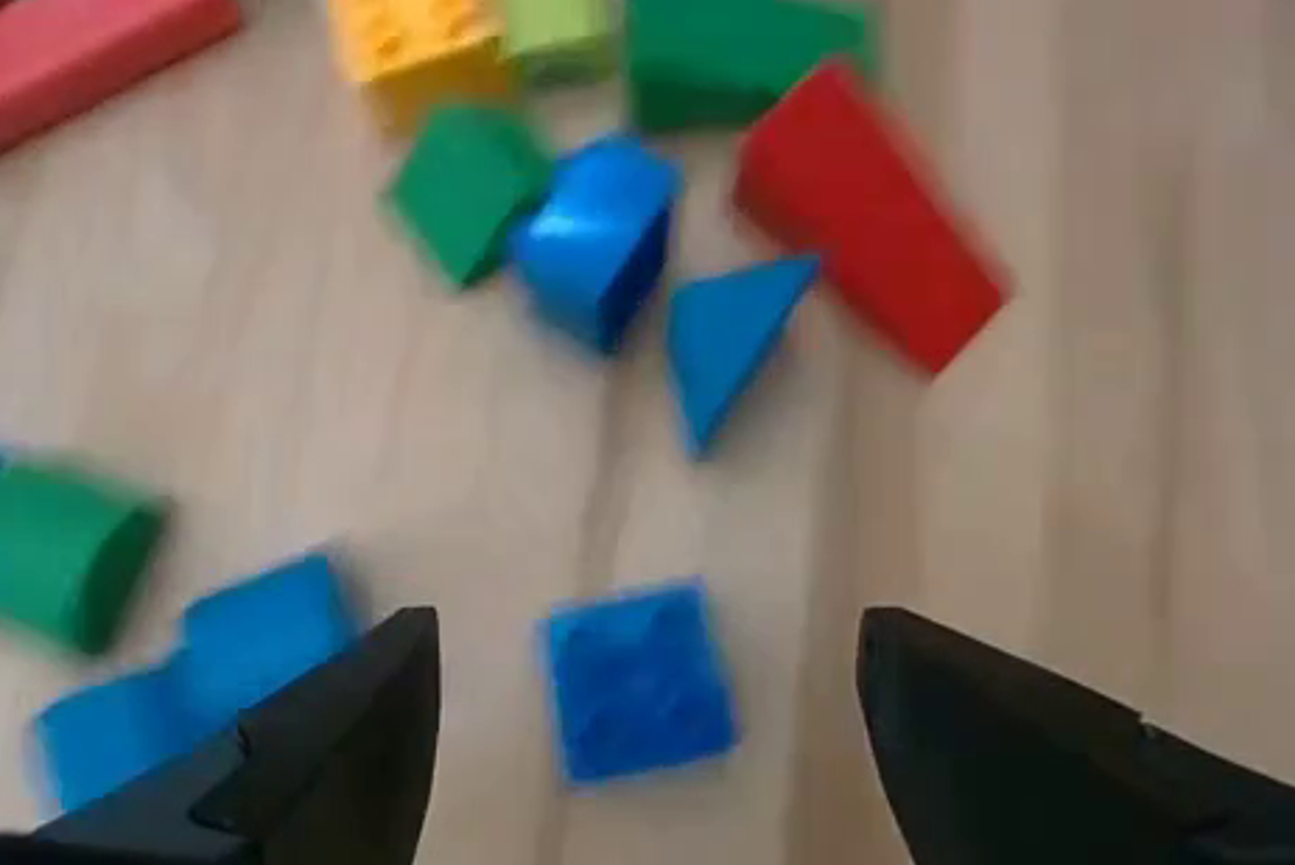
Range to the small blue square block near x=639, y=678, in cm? 17.1 cm, roughly.
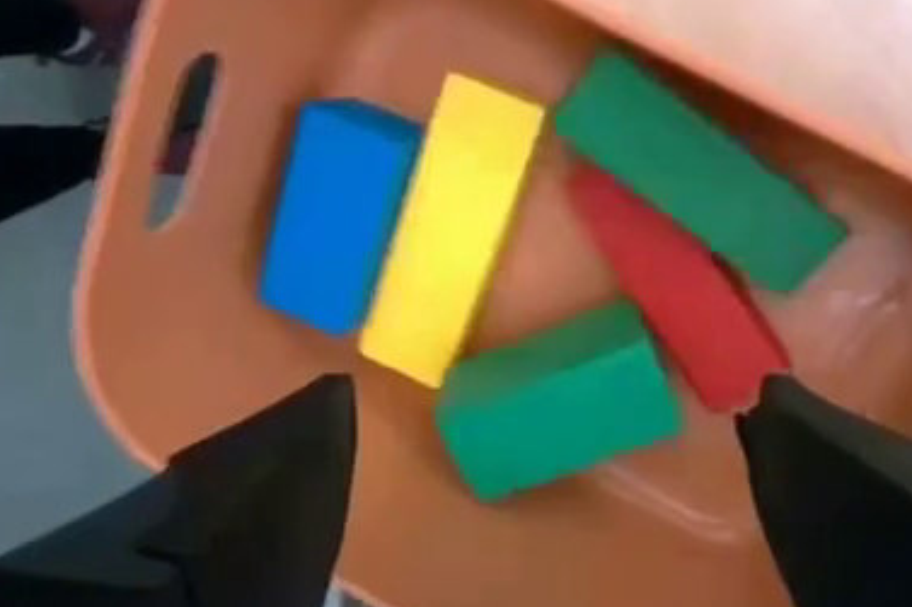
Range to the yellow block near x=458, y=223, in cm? 21.8 cm, roughly.
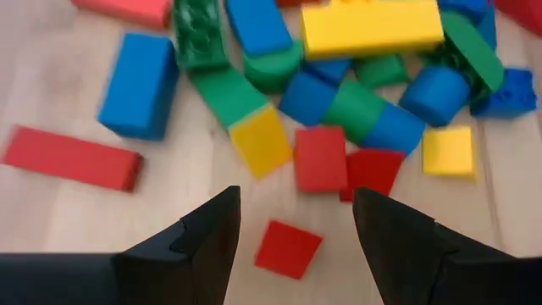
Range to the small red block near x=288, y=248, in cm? 16.3 cm, roughly.
